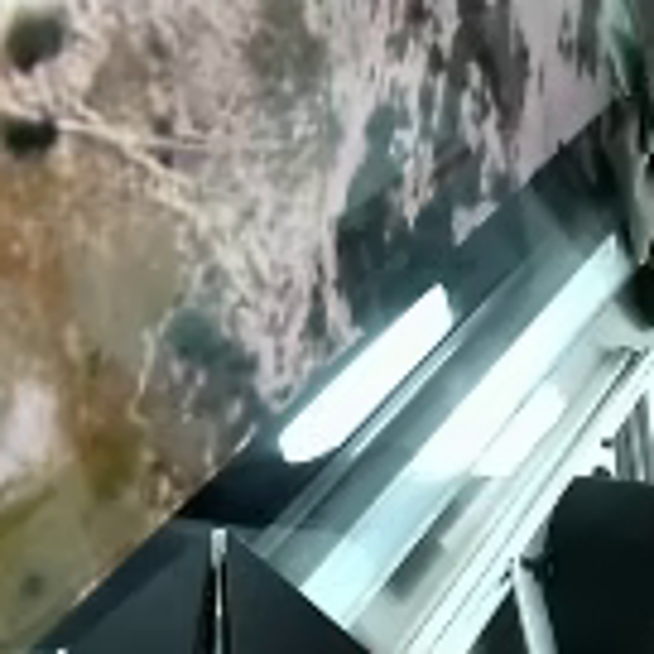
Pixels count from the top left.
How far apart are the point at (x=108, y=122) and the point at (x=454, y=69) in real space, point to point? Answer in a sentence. The point at (x=454, y=69) lies at a distance from the point at (x=108, y=122) of about 258 mm.
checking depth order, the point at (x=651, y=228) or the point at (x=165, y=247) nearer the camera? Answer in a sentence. Between the point at (x=651, y=228) and the point at (x=165, y=247), the lens is nearest to the point at (x=165, y=247).
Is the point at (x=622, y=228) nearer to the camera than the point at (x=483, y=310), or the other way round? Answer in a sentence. Between the point at (x=483, y=310) and the point at (x=622, y=228), the one more in the foreground is the point at (x=483, y=310).
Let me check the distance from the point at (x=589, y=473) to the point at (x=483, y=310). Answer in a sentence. Going straight from the point at (x=589, y=473) to the point at (x=483, y=310) covers 152 mm.
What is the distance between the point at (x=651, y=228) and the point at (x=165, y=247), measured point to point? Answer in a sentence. The 3D distance between the point at (x=651, y=228) and the point at (x=165, y=247) comes to 481 mm.
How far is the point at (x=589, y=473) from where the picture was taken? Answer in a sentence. The camera sees the point at (x=589, y=473) at a depth of 750 mm.
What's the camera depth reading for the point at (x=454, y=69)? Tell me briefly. The point at (x=454, y=69) is at a depth of 621 mm.
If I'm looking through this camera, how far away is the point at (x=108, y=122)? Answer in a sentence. The distance from the camera to the point at (x=108, y=122) is 415 mm.
